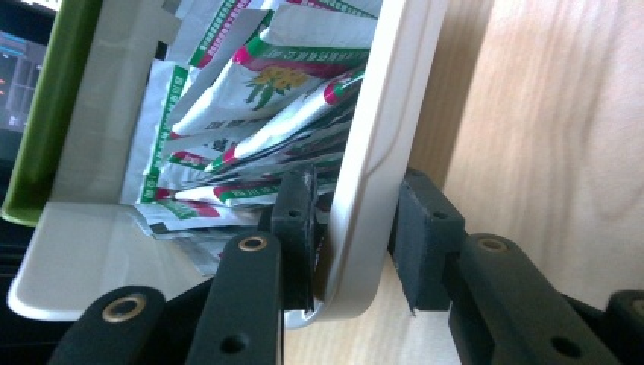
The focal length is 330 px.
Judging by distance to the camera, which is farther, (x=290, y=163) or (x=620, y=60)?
(x=290, y=163)

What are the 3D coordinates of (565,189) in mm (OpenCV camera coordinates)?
(69, 2, 92)

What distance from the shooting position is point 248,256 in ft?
0.226

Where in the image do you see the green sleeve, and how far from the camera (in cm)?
(52,114), 13.9 cm

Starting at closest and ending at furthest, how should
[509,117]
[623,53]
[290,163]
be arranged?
[623,53], [509,117], [290,163]

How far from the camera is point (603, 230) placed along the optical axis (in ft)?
0.275

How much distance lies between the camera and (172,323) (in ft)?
0.204

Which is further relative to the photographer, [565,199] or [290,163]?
[290,163]

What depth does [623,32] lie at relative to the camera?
0.291ft

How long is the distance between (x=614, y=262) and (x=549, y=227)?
0.016 m

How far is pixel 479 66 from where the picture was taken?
0.122 meters

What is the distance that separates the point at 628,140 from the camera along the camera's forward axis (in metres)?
0.084

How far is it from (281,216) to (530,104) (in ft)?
0.285

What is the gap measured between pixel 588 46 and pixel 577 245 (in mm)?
57

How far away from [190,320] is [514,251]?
6.7cm

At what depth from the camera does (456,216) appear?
7.3 centimetres

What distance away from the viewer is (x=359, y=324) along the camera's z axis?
5.65 inches

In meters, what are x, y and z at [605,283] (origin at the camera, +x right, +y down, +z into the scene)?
(0.071, 0.025, 0.082)
